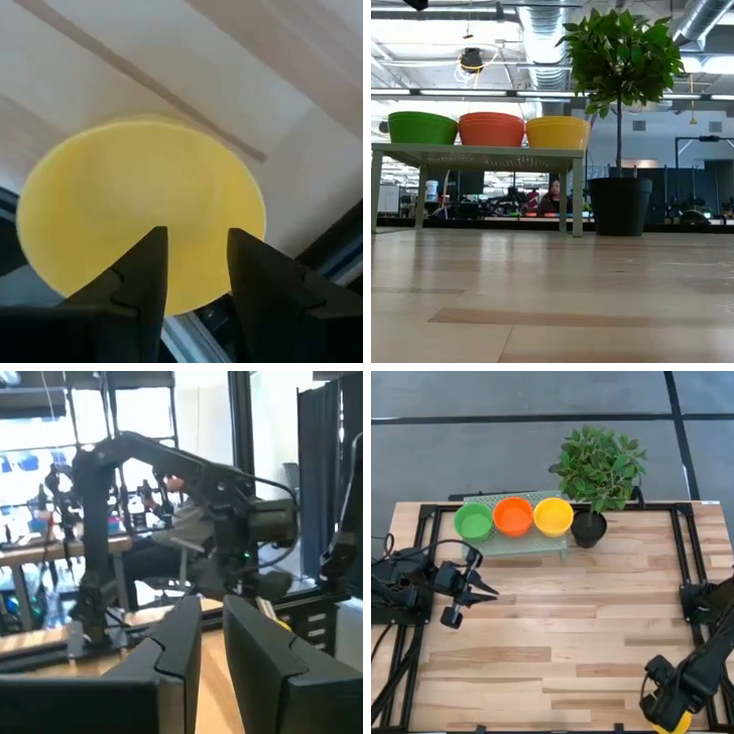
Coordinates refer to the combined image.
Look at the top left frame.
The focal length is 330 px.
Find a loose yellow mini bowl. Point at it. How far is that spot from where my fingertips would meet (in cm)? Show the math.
Where the fingertips would meet: at (200, 241), depth ≈ 10.9 cm
Loose yellow mini bowl: at (141, 224), depth ≈ 20.1 cm
Ahead = object depth − fingertip depth = 20.1 − 10.9 = 9.2 cm
Right of the fingertips ≈ -2.7 cm
Down from the fingertips ≈ 0.5 cm
Total distance = √(ahead² + right² + down²) = √(9.2² + (-2.7)² + 0.5²) = 9.6 cm
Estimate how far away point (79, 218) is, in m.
0.185
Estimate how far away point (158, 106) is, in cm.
17.6
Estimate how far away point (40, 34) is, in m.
0.157
